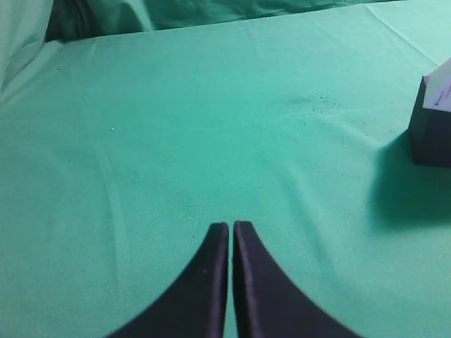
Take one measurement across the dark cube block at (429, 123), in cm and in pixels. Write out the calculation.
Real span ~ 8.6 cm
Edges: (429, 74), (429, 165)
Apparent span = 165 - 74 = 91 px
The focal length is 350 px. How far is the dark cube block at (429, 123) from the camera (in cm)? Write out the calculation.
Depth = focal length * real span / apparent span = 350 * 8.6 / 91 = 33.1 cm
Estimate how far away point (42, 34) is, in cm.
60.6
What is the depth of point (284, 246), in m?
0.270
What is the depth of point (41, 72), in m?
0.555
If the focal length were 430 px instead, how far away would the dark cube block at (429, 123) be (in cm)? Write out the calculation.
Depth = focal length * real span / apparent span = 430 * 8.6 / 91 = 40.6 cm
